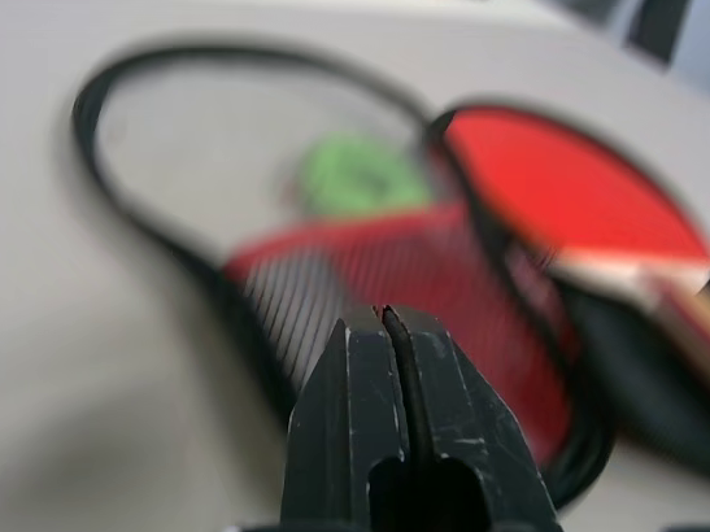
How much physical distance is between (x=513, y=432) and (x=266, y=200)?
0.161 m

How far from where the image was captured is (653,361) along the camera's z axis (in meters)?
0.200

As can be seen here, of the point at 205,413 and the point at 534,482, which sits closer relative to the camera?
the point at 534,482

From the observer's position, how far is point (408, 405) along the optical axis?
0.218ft

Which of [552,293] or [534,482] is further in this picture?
[552,293]

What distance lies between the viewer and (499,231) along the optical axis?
21.7cm

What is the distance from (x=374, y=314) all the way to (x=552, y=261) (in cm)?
15.7

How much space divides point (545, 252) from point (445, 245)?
0.051 metres

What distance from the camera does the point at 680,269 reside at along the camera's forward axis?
25.9 centimetres

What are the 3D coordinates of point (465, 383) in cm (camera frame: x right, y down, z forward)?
(1.5, 1.6, 6.9)

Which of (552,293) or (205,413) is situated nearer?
(205,413)

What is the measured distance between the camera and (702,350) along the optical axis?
21.0 cm

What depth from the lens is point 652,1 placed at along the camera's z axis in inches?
37.59

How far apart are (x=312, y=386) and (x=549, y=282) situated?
0.162 m

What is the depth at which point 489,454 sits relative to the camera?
0.199 feet

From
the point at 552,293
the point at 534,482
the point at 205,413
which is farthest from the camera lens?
the point at 552,293

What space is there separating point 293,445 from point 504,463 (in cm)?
2.5

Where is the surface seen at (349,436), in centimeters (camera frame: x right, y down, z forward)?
(-0.1, 2.0, 6.0)

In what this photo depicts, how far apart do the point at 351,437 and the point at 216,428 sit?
84 millimetres

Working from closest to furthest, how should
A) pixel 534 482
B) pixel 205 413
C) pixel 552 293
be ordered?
pixel 534 482 < pixel 205 413 < pixel 552 293

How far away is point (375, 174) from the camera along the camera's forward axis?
0.228m

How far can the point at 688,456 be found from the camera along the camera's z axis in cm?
17.1

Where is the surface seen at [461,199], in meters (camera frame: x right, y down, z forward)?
(0.045, -0.028, 0.221)
